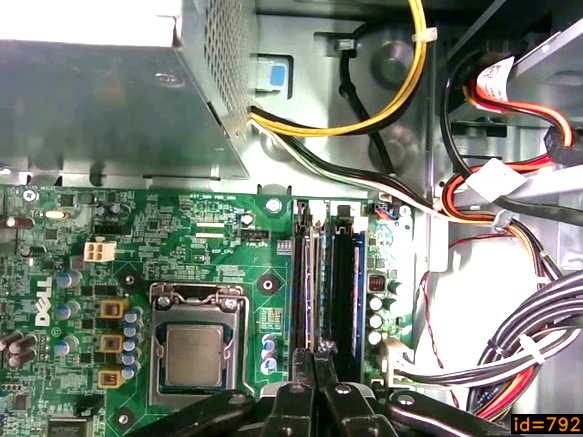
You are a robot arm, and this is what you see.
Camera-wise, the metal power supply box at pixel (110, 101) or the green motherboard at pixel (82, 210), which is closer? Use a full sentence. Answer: Of the green motherboard at pixel (82, 210) and the metal power supply box at pixel (110, 101), the one nearer the lens is the metal power supply box.
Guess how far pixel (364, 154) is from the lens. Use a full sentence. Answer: Pixel (364, 154) is at a depth of 21.1 cm.
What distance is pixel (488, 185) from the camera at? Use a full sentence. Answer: Pixel (488, 185) lies at roughly 13.5 cm from the camera.
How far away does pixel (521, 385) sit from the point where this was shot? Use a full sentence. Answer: The distance between the lens and pixel (521, 385) is 14.8 cm.
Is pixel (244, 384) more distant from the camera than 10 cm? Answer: Yes.
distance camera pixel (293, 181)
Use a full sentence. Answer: The depth at pixel (293, 181) is 20.9 cm.
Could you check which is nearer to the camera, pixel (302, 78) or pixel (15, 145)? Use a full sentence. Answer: Comparing pixel (302, 78) with pixel (15, 145), the nearer to the camera is pixel (15, 145).
